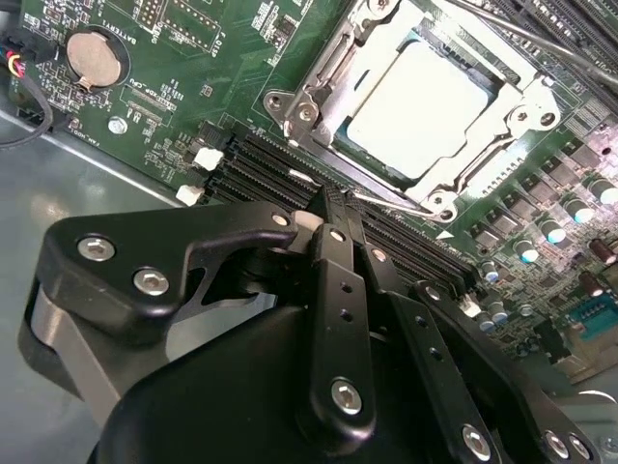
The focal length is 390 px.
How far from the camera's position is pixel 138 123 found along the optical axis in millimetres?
163

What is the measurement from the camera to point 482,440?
66 mm

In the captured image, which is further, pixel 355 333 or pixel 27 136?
pixel 27 136

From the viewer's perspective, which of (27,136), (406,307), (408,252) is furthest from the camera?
(408,252)

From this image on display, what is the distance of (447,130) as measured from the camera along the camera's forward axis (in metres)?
0.150

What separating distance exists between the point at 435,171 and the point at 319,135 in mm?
51

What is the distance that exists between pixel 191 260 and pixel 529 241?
16.8cm

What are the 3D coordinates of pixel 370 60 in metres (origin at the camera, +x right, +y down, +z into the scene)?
(0.023, -0.061, 0.136)

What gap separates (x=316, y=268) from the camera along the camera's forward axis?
0.320ft

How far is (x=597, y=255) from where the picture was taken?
0.181 m

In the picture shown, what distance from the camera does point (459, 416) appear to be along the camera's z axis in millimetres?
68

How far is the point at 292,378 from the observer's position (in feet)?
0.229

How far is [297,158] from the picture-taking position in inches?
6.64

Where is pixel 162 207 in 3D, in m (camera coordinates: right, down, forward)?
(-0.066, -0.010, 0.174)

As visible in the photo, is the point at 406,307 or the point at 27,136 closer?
the point at 406,307

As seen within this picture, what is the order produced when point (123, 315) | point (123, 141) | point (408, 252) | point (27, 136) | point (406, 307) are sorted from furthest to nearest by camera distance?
point (408, 252) > point (123, 141) > point (27, 136) > point (406, 307) > point (123, 315)

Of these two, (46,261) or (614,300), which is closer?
(46,261)

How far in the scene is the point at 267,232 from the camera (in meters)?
0.103

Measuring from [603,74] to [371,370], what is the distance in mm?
146

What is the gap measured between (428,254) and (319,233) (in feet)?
0.313

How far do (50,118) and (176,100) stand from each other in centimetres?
4.8

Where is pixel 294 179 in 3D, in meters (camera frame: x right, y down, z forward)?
(-0.006, -0.023, 0.171)
